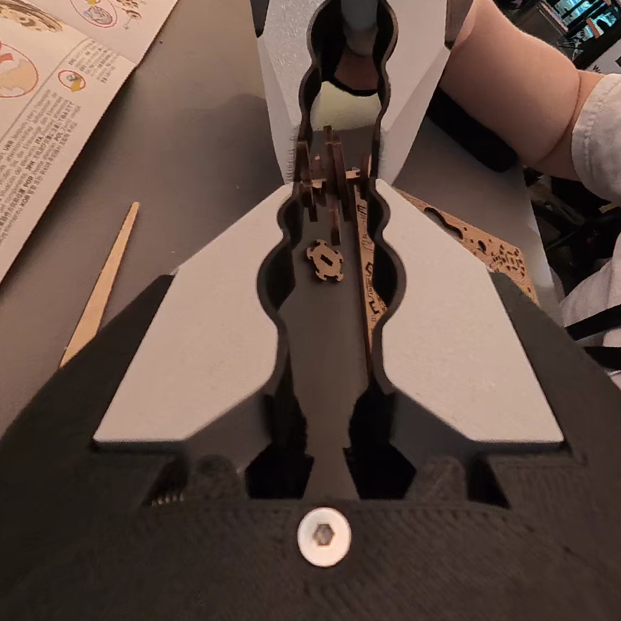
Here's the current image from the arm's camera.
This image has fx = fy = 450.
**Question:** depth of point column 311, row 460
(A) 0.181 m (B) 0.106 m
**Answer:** A

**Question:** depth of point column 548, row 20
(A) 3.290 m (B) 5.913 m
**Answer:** A

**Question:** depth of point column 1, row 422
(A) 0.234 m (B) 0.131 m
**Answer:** B

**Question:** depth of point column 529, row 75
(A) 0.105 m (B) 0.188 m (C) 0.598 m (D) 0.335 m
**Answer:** D

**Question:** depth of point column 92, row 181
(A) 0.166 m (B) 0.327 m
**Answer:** A

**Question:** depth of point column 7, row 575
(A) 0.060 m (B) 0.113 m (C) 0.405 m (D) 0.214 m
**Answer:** A

